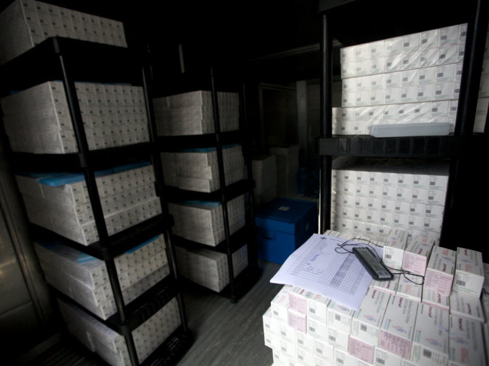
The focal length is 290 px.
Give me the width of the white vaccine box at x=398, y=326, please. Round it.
7 cm

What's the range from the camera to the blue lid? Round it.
202 cm

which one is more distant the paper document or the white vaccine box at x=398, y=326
The paper document

